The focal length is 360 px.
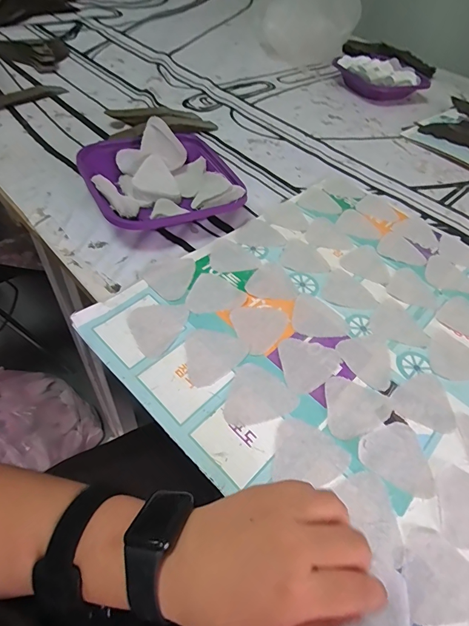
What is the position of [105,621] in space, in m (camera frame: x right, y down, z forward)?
(-0.086, 0.205, 0.242)

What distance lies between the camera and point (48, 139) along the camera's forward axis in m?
0.578

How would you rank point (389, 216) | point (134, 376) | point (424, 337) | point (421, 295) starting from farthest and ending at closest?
point (389, 216) > point (421, 295) > point (424, 337) > point (134, 376)

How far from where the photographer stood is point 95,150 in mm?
483

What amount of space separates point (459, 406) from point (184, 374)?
26.1 cm

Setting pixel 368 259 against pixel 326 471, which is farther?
pixel 368 259

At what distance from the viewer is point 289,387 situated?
33.3cm

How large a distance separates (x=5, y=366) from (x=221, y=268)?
81.6cm

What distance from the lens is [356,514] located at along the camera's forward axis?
0.273m

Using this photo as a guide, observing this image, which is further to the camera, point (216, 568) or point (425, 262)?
point (425, 262)

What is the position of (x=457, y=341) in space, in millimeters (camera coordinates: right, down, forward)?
(240, 31, 392)

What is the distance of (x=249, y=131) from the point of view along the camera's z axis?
0.643m

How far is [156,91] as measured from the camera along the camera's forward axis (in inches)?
28.33

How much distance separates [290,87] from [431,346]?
2.286 feet

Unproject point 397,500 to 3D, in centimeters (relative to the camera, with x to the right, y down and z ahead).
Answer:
(12.7, 14.6, 28.3)

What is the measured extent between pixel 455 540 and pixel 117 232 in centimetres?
44.4

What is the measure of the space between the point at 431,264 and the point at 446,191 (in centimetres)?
20.7

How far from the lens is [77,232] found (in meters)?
0.437

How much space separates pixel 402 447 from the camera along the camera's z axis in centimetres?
30.9

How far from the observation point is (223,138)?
618 millimetres

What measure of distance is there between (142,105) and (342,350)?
0.589m

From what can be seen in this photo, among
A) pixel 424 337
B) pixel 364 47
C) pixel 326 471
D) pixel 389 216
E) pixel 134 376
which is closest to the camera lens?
pixel 326 471

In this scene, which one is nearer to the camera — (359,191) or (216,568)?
(216,568)
